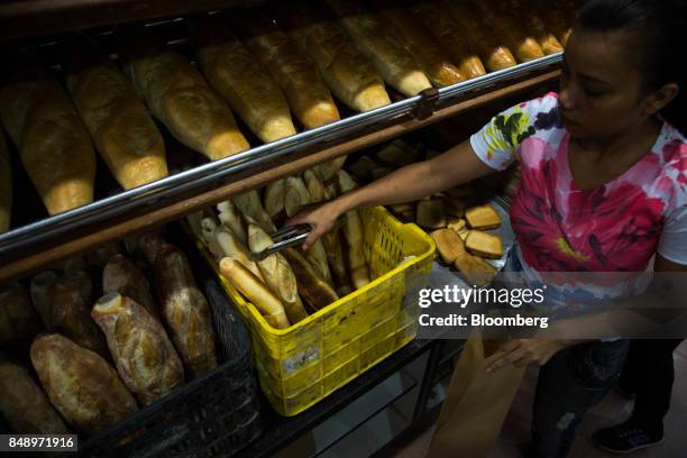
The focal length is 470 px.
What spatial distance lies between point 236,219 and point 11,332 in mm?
573

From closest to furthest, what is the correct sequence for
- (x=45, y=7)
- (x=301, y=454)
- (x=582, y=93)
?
1. (x=45, y=7)
2. (x=582, y=93)
3. (x=301, y=454)

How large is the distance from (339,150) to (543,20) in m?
0.94

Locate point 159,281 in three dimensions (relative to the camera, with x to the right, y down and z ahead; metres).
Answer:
(-0.46, 0.13, 1.17)

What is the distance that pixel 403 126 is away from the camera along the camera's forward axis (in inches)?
43.6

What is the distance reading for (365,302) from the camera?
1.16 metres

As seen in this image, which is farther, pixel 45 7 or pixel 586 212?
pixel 586 212

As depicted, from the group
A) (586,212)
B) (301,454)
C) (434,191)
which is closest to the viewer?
(586,212)

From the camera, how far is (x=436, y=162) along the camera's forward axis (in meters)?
1.28

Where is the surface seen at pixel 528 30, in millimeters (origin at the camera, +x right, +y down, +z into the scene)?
(569, -610, 1450)

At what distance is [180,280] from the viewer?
1.17 m

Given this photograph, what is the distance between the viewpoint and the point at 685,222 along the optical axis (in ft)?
3.04

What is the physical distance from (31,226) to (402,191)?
2.83ft

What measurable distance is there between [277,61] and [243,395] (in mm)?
804

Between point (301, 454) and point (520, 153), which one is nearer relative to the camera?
point (520, 153)

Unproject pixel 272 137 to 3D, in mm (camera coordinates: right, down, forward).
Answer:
(-154, -198, 1020)

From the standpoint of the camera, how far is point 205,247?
123cm

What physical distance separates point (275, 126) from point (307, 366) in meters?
0.58

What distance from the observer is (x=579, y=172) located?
1.04 meters

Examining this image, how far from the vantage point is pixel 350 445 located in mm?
1850

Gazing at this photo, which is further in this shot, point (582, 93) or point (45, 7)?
point (582, 93)

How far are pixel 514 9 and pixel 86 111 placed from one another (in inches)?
50.3

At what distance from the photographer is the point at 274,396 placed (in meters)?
1.25
